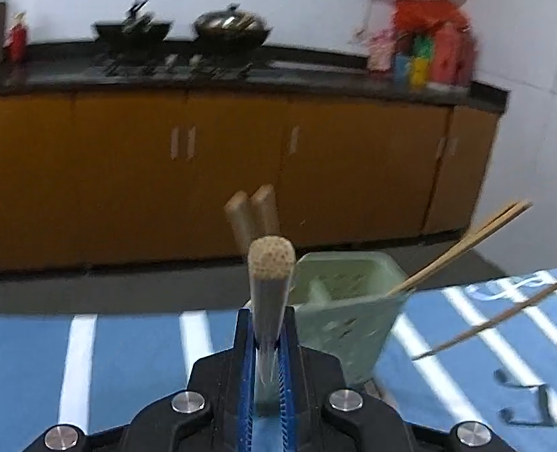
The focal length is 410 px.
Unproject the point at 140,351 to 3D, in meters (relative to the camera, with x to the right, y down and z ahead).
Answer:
(-0.149, 0.137, 0.414)

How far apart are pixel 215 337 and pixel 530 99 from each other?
6.277 feet

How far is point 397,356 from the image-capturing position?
0.463 meters

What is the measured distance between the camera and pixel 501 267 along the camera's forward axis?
192.2 centimetres

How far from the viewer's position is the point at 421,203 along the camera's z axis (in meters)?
1.902

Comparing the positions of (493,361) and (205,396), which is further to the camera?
(493,361)

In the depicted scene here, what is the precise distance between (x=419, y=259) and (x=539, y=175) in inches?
28.73

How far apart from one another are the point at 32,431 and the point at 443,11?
92.10 inches

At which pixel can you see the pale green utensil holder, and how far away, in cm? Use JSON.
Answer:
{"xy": [345, 312], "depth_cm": 31.8}

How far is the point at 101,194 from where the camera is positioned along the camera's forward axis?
135.1 cm

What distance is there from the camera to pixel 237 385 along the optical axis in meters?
0.087

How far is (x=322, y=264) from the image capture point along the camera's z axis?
1.197 feet

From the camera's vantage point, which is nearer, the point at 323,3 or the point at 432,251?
the point at 323,3

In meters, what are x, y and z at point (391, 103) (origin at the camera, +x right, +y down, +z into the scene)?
(0.467, -0.499, 1.594)

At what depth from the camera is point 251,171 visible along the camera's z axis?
4.997 ft

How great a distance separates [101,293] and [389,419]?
1.526 meters

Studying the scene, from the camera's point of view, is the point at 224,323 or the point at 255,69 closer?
the point at 224,323

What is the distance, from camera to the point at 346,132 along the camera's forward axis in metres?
1.585

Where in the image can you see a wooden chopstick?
(270, 279)
